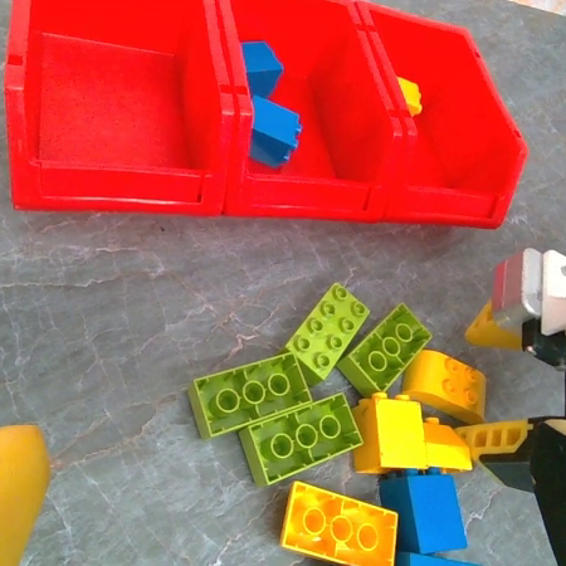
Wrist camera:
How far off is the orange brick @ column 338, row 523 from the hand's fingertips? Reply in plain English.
approx 8.0 inches
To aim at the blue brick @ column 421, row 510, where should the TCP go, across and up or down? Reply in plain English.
3.0 inches to the right and 6.6 inches down to line up with the blue brick @ column 421, row 510.
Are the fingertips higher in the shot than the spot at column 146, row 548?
Yes.
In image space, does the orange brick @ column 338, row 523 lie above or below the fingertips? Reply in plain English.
In the picture, the orange brick @ column 338, row 523 is below the fingertips.
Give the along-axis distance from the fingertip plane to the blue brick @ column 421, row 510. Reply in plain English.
Estimated 4.6 inches.
